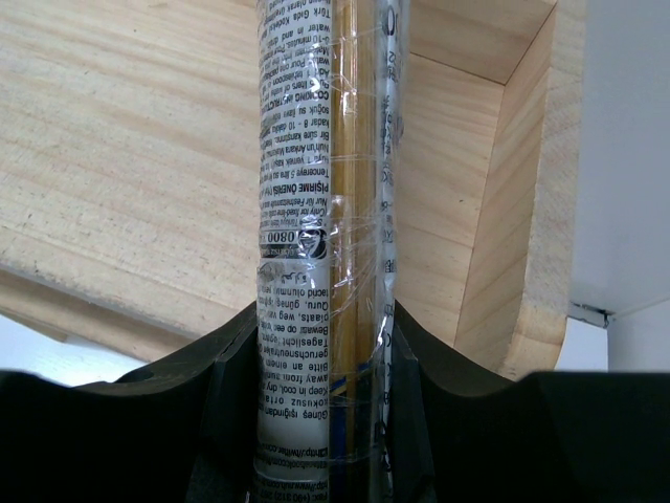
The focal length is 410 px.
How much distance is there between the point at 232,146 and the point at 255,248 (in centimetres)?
5.4

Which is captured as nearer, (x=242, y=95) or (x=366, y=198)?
(x=366, y=198)

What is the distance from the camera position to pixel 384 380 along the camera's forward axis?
101 mm

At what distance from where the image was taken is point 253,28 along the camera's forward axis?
225 millimetres

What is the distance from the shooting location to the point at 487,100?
225 mm

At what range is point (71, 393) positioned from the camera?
4.0 cm

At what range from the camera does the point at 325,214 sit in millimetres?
96

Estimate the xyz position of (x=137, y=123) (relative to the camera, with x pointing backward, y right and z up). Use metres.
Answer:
(-0.189, -0.096, 0.058)

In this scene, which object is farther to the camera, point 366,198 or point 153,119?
point 153,119

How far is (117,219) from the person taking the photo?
0.551 ft

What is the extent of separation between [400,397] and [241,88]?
7.03 inches

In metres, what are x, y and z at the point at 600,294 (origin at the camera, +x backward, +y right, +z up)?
(-0.642, 0.404, -0.073)

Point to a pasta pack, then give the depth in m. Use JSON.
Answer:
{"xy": [325, 209], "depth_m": 0.096}

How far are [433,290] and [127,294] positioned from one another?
0.400ft

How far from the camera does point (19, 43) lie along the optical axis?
20.0 centimetres

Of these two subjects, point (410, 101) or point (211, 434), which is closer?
point (211, 434)

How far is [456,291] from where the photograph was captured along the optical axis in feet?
0.57

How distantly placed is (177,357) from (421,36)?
208 millimetres
